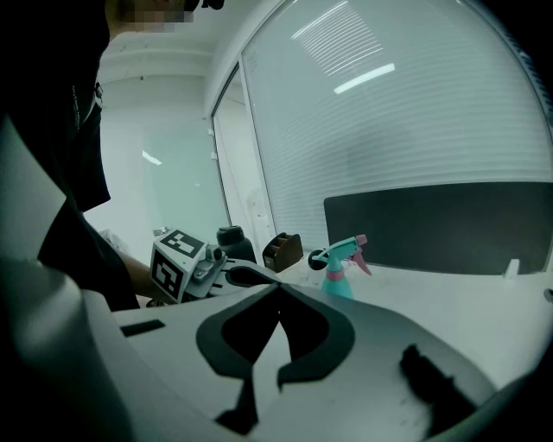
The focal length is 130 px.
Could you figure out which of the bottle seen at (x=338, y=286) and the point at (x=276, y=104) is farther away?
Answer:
the point at (x=276, y=104)
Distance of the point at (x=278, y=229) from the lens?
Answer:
797 millimeters
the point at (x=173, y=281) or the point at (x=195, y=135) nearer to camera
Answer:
the point at (x=173, y=281)
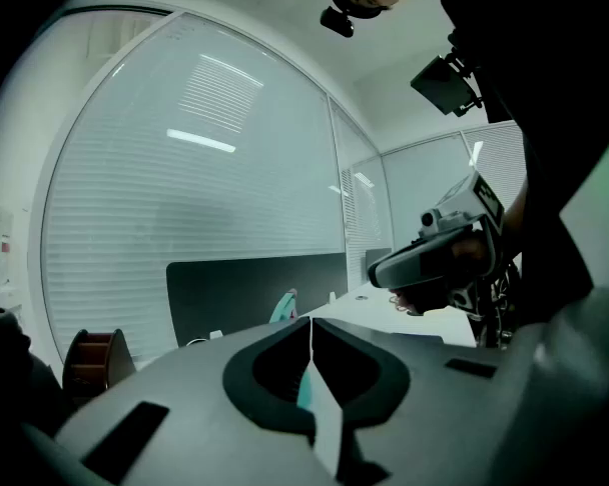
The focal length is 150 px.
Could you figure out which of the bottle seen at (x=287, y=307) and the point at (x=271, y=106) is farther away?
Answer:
the point at (x=271, y=106)
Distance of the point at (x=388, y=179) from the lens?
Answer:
1669 millimeters
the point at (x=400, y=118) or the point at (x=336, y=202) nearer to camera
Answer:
the point at (x=336, y=202)
